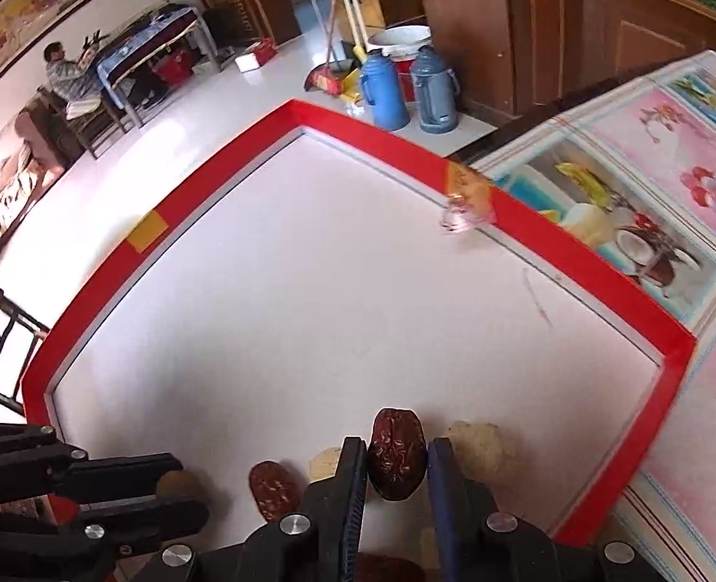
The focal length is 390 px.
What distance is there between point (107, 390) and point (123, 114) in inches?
149.58

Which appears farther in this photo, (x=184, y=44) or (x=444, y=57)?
(x=184, y=44)

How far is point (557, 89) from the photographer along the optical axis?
116.4 centimetres

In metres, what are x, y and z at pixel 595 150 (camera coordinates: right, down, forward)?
(0.146, -0.095, 0.204)

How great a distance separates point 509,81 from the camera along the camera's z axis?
1216 mm

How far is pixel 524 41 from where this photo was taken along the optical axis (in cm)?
105.7

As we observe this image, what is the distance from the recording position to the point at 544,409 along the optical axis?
5.27 inches

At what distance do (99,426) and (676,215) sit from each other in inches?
14.00

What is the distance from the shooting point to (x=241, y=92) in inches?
96.21

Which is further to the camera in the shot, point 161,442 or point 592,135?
point 592,135

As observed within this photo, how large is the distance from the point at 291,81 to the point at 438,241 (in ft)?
8.407

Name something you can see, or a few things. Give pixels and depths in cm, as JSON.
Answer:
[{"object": "dark red date", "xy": [397, 452], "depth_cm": 10.9}]

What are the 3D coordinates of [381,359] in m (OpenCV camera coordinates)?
(0.010, 0.028, 0.160)

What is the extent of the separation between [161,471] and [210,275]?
0.353 feet

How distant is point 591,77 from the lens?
1.040 m

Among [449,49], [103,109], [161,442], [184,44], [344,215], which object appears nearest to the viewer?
[161,442]

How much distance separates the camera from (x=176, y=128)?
2.457 m

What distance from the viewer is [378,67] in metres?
1.358
